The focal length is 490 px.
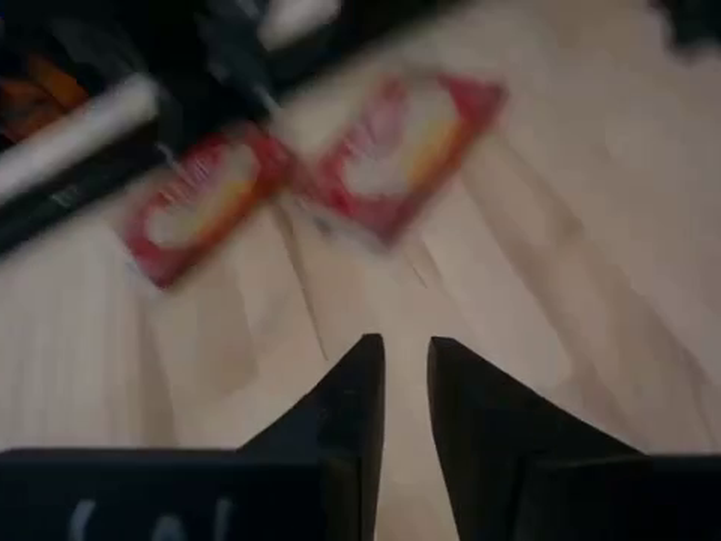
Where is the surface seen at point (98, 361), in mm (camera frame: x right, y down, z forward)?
(-195, 68, 363)

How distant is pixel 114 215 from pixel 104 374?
153 millimetres

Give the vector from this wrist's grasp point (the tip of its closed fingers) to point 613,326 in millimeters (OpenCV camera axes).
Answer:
(116, 8, 134)

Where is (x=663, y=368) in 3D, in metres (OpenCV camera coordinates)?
(0.143, 0.047, 0.225)

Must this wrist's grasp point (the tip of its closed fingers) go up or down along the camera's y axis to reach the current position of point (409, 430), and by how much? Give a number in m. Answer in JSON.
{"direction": "down", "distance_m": 0.065}

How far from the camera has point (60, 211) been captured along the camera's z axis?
1.463ft

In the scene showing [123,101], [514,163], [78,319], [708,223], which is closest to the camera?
[708,223]

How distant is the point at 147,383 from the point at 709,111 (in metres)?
0.40

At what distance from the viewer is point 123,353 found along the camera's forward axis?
0.36 metres

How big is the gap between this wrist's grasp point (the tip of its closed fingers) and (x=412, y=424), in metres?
0.16

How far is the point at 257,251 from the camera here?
358 millimetres

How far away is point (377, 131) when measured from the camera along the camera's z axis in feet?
1.18

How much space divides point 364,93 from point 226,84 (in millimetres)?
131

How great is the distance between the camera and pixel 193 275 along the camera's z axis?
370 millimetres

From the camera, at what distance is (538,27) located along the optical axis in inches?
14.47

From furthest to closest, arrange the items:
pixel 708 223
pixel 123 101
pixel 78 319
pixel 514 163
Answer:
pixel 123 101, pixel 78 319, pixel 514 163, pixel 708 223

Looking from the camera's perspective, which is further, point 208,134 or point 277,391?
point 208,134

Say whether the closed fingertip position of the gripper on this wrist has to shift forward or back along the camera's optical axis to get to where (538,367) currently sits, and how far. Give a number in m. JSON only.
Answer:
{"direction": "forward", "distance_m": 0.138}

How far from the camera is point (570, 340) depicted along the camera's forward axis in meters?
0.25

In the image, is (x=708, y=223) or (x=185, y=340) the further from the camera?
(x=185, y=340)

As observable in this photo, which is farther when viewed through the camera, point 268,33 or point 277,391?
point 268,33

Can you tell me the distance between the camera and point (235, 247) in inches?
14.49

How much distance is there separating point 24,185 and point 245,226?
0.860ft

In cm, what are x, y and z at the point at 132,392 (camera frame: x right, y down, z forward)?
(-15.8, 8.5, 33.9)

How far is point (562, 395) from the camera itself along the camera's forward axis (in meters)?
0.24

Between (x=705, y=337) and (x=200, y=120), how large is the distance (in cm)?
40.9

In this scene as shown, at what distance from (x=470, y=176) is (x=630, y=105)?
108mm
